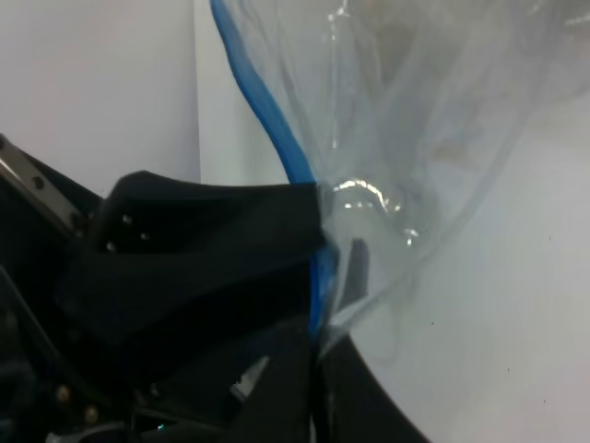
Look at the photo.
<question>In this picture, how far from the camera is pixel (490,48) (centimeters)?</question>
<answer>23 centimeters or so.</answer>
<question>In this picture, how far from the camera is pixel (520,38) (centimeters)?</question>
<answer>22 centimeters or so.</answer>
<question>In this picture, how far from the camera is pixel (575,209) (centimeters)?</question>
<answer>21 centimeters or so.</answer>
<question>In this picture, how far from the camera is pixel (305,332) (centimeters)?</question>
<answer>11 centimeters or so.</answer>
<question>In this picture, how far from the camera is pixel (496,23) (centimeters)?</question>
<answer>23 centimeters or so.</answer>
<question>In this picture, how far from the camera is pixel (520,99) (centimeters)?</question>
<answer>22 centimeters or so.</answer>
